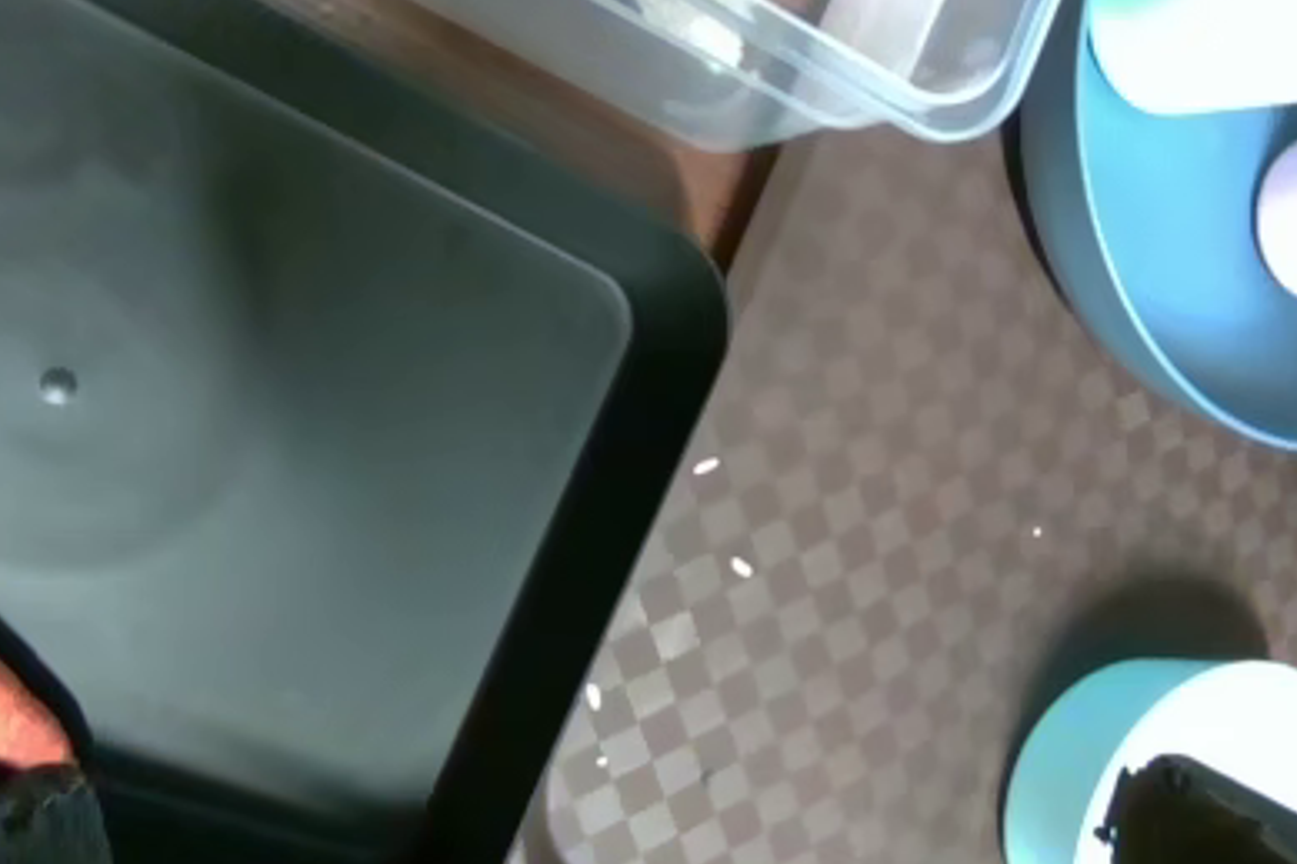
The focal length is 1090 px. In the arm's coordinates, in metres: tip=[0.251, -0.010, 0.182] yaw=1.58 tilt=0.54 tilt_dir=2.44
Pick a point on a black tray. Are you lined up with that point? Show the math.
Black tray: at (211, 351)
Spot straight below the gripper: (324, 528)
Offset right in the picture ~ -0.026 m
Offset up in the picture ~ 0.044 m
Picture right, in the arm's axes = (cos(yaw), sin(yaw)) = (cos(1.58), sin(1.58)) = (-0.009, 1.000)
Picture up, in the arm's axes = (-sin(yaw), cos(yaw)) = (-1.000, -0.009)
Move = offset right * picture right + offset up * picture up = -0.026 * (-0.009, 1.000) + 0.044 * (-1.000, -0.009) = (-0.044, -0.026) m
Goal = tip + move = (0.251, -0.010) + (-0.044, -0.026) = (0.207, -0.036) m
Distance to move = sqrt((-0.044)**2 + (-0.026)**2) = 0.051 m
Lined up (within 0.02 m)? 0.051 >= 0.02, so no
